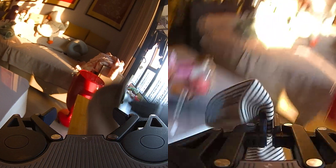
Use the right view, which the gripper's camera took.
Q: From where this photo was taken, how far away is the spot at <306, 17>, in cm? Just the number.
A: 146
Q: Quick one: depth of the spot at <185, 25>, in cm? Just the number.
A: 227
Q: I want to know how far the spot at <327, 36> is from the camera. Answer in cm. Just the number.
A: 133
Q: How far does the spot at <185, 25> sit from the spot at <247, 57>, in cm? Just the number.
A: 157
Q: Which is further into the scene, the spot at <247, 57> or the spot at <226, 11>?
A: spot at <226, 11>
Q: In this picture, how far from the camera is the spot at <205, 14>, in cm? Just the number.
A: 223
Q: Tell me the distance from the viewpoint to the spot at <329, 8>. Answer in cm. Just the number.
A: 138
